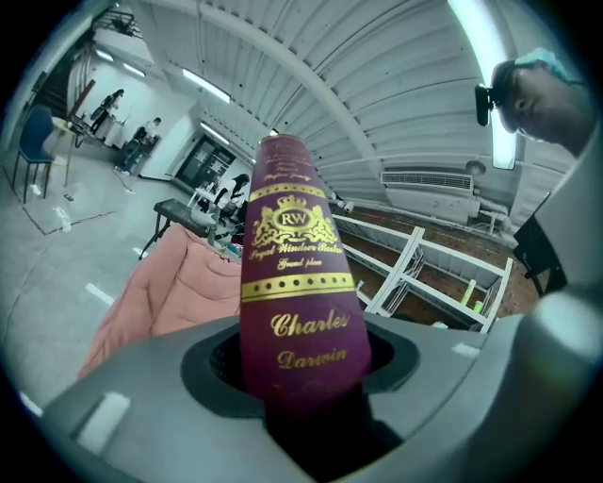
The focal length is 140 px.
Query: What's the range from the camera to the spot at (x=237, y=165)?
[1] 24.0 feet [2] 14.9 feet [3] 38.5 feet
Result: 2
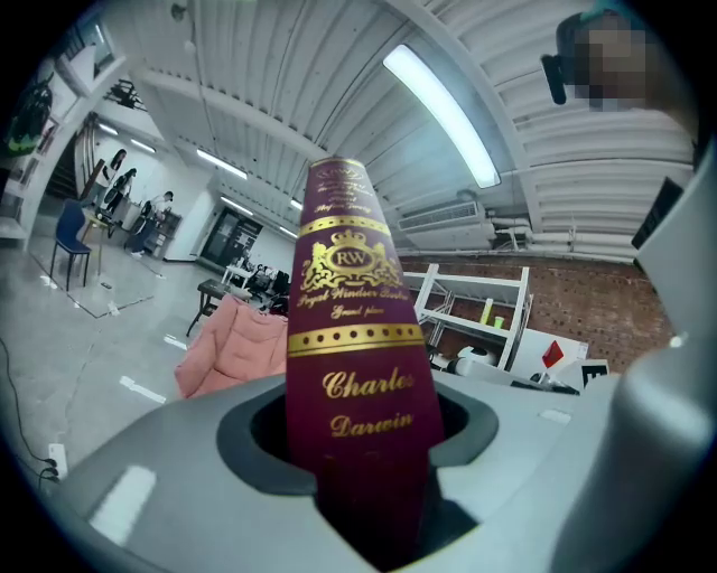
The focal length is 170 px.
Query: What's the range from the camera to the spot at (x=220, y=171)?
[1] 5.0 feet [2] 10.7 feet
Result: 2
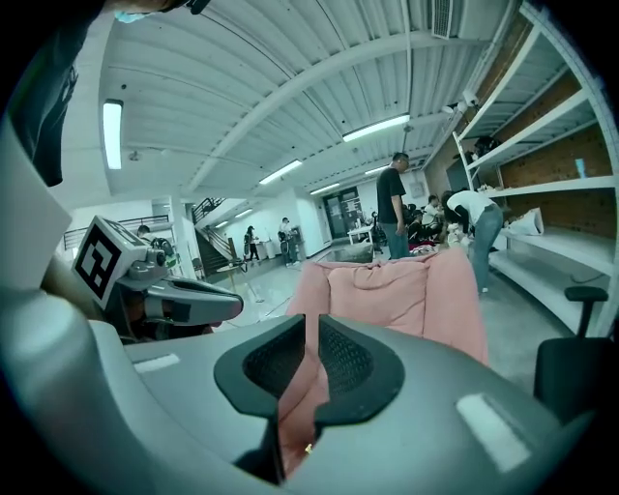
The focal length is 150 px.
Query: What's the range from the camera to the spot at (x=340, y=252)?
[1] 8.0 feet [2] 18.4 feet [3] 12.2 feet [4] 5.3 feet
Result: 4
